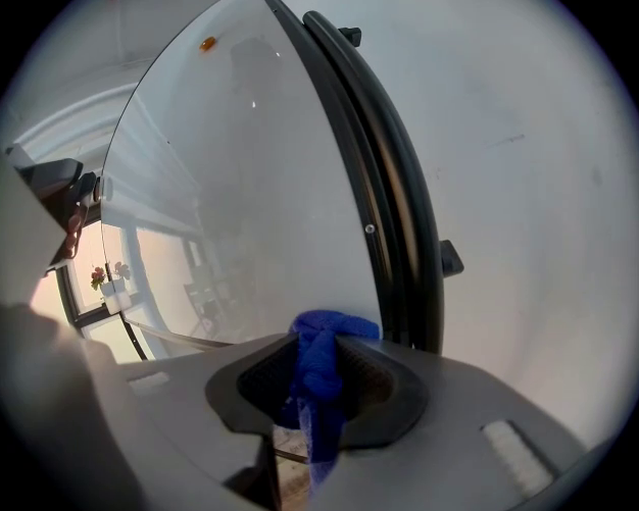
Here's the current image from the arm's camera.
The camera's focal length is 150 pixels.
Q: Estimate, in the real 3D scene, the distance from the spot at column 232, row 128 to the cloth at column 320, row 343. Use inches. Tell me briefly.
A: Best guess: 7.8 in.
Q: Which is further off, the cloth at column 320, row 343 or the spot at column 194, row 185? Tell me briefly.
A: The spot at column 194, row 185.
Q: What's the range from the camera to the spot at column 276, row 249? Use inches. Answer in a sentence.
A: It's 4.7 in away.
Q: How far away from the viewer does the spot at column 178, row 242 sit? Use inches. Tell me briefly.
A: Looks like 6.0 in.
